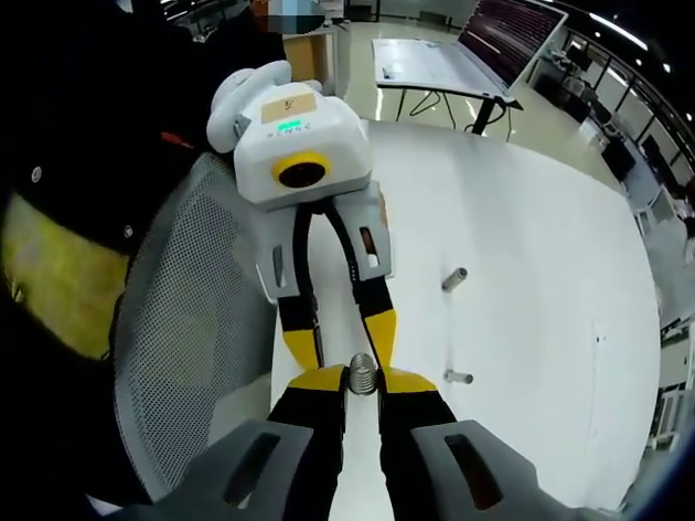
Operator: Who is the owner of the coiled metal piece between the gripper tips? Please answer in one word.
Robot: Unknown
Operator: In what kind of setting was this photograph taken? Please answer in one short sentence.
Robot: The photograph was taken indoors, in a large room resembling an office or a laboratory.
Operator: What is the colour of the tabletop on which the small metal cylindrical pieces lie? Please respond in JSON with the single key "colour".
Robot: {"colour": "white"}
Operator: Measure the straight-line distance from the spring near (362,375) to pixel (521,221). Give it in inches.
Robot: Around 15.9 inches, point to point.
